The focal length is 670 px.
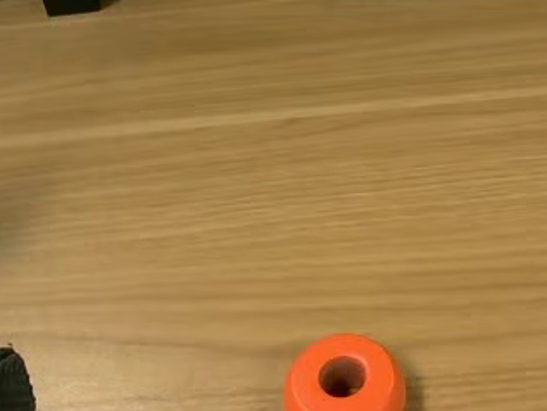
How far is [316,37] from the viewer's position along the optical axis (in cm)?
48.9

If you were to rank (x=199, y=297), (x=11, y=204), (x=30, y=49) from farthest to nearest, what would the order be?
(x=30, y=49), (x=11, y=204), (x=199, y=297)

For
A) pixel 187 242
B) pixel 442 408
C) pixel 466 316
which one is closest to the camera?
pixel 442 408

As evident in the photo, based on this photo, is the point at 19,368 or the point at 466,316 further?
the point at 466,316

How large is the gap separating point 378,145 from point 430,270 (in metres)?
0.099

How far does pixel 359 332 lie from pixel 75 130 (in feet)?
0.803

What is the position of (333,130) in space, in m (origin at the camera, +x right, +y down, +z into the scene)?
(0.036, -0.045, 0.396)

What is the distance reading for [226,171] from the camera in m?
0.382

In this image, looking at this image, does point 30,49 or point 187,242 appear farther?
point 30,49

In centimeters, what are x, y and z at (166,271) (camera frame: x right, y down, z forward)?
(-5.0, 3.1, 32.9)

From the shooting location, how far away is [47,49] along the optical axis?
535 millimetres

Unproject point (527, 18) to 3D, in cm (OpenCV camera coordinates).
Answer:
(18.6, -13.8, 46.6)

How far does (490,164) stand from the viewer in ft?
1.148

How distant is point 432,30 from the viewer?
472mm

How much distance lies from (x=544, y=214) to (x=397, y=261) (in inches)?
3.04

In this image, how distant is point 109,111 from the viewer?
449 millimetres

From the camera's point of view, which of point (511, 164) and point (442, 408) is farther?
point (511, 164)

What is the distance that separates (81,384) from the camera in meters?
0.288

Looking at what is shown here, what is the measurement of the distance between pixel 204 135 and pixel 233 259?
0.362ft

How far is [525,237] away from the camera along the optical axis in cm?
30.7

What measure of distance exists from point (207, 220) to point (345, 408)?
0.475ft

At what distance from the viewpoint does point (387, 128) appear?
38.9 centimetres

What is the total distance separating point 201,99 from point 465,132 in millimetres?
174
